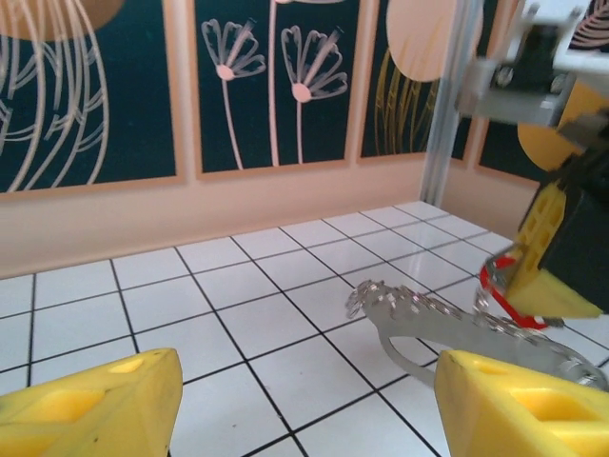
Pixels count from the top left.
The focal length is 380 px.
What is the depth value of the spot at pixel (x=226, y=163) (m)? around 0.67 metres
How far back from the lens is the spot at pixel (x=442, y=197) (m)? around 0.95 metres
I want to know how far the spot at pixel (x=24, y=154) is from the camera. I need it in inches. around 20 inches
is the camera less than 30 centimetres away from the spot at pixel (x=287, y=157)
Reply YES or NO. NO
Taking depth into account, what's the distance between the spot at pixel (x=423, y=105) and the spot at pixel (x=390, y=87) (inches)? around 5 inches
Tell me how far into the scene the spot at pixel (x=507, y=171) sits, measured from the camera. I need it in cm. around 80 centimetres
